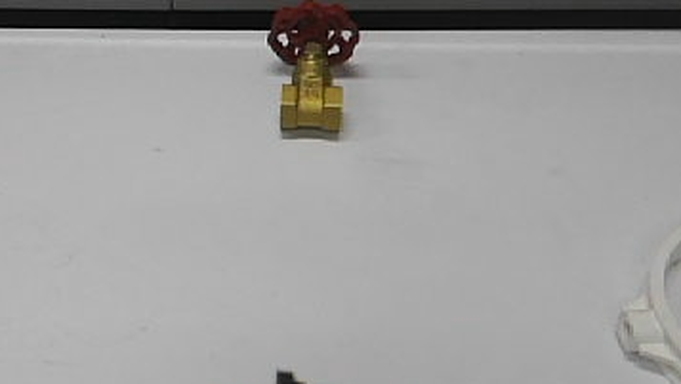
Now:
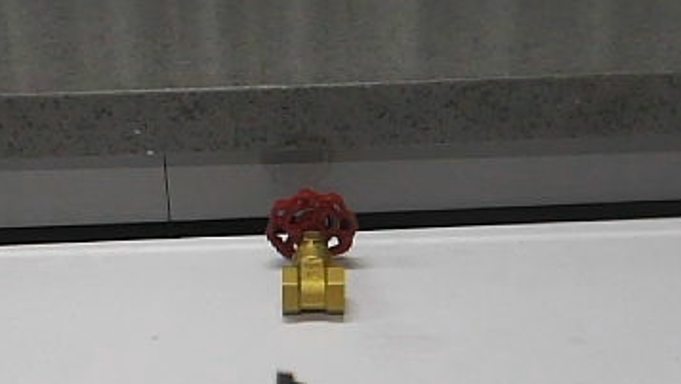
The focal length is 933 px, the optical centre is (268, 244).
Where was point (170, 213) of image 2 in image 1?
[172, 1]
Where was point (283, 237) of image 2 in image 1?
[284, 42]
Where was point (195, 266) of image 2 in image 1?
[197, 66]
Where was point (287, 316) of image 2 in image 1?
[284, 131]
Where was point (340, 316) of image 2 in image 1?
[335, 134]
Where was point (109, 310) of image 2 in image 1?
[113, 114]
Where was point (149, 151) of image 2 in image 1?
out of view
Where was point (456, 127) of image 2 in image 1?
out of view
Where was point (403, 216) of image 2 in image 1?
[407, 16]
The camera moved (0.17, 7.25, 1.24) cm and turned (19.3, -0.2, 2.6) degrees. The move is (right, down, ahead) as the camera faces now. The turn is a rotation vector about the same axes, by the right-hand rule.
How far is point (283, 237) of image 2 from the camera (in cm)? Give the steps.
Same point in image 1: (284, 42)
Lens distortion: small
Without the rotation = (284, 42) rotated by (-19.3, 0.2, -2.6) degrees = (285, 359)
Disparity in y = 359 - 237 = 122 px
Pixels from centre = 359 - 244 = 115 px
Depth = (focal length * move down - pixels from centre * move ahead) / disparity = (933 * 7.25 - 115 * 1.24) / 122 = (6764.25 - 142.6) / 122 = 6621.65 / 122 = 54.3 cm
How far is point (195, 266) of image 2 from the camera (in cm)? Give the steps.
Same point in image 1: (197, 66)
Lens distortion: small
Without the rotation = (197, 66) rotated by (-19.3, 0.2, -2.6) degrees = (200, 387)
Disparity in y = 387 - 266 = 121 px
Pixels from centre = 387 - 244 = 143 px
Depth = (focal length * move down - pixels from centre * move ahead) / disparity = (933 * 7.25 - 143 * 1.24) / 121 = (6764.25 - 177.32) / 121 = 6586.93 / 121 = 54.4 cm
